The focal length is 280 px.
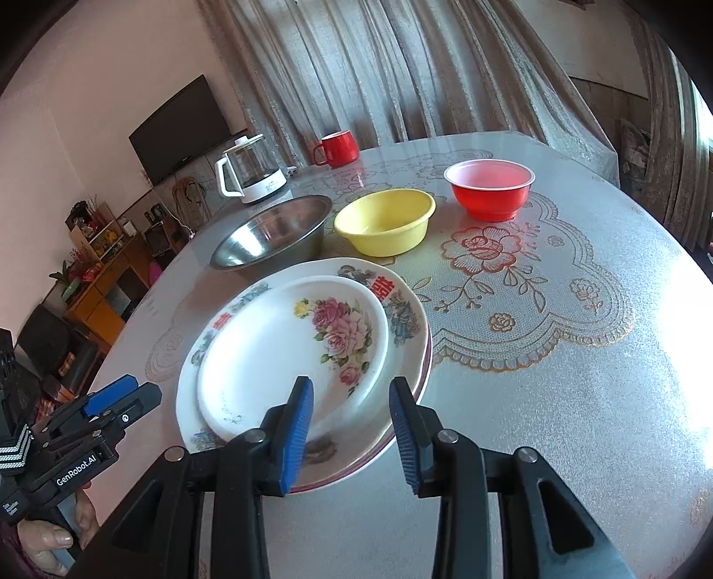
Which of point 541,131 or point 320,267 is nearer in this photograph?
point 320,267

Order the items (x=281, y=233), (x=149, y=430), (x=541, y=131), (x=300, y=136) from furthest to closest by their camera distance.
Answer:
(x=300, y=136) → (x=541, y=131) → (x=281, y=233) → (x=149, y=430)

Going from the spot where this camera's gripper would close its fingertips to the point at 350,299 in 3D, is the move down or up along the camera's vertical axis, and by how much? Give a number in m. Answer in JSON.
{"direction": "up", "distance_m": 0.046}

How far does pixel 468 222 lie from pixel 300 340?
241 mm

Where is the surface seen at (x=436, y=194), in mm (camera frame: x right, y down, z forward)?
(131, -178, 376)

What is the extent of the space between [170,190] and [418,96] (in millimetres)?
2165

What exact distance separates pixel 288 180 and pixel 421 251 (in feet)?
1.92

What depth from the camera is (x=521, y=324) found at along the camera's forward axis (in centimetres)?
18.5

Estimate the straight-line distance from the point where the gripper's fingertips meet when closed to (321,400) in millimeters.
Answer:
54

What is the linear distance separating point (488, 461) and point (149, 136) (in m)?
2.75

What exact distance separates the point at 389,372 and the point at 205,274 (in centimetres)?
40.6

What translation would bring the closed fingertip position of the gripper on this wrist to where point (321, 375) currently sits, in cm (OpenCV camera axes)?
(-2.1, 0.9, 6.0)

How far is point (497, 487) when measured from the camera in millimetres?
61

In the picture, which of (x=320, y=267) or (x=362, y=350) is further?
(x=320, y=267)

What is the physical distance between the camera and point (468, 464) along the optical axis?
6.2 cm

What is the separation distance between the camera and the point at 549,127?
99.5 centimetres

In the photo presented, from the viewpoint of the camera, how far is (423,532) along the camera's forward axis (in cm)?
10.9

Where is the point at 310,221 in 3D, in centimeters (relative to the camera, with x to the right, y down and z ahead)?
(-5.4, -12.1, 35.3)

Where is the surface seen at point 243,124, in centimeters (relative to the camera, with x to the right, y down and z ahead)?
(-78.1, -135.9, 155.0)

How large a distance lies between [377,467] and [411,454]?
87mm

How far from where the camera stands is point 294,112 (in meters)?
1.47

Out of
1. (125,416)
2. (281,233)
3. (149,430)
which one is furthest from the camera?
(281,233)

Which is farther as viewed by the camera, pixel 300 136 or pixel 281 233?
pixel 300 136

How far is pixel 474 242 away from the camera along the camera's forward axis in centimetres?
27.0

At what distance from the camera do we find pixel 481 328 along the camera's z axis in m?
0.20

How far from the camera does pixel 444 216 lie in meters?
0.33

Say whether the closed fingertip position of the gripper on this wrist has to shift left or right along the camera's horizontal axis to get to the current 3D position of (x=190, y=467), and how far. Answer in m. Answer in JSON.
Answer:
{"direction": "left", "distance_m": 0.049}
